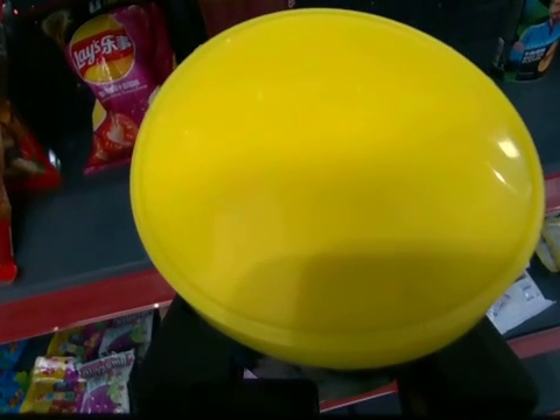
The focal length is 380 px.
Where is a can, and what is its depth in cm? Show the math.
Location: (527, 46)
Opposite edges: (511, 29), (556, 47)
Span in pixels = √((556 − 511)² + (47 − 29)²) = 48 px
Actual span ≈ 5.9 cm
Distance from the camera = focal length × actual span / span in pixels = 380 × 5.9 / 48 = 46.7 cm
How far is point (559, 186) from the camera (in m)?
0.35
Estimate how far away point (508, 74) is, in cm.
47.9
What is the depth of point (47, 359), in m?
0.74
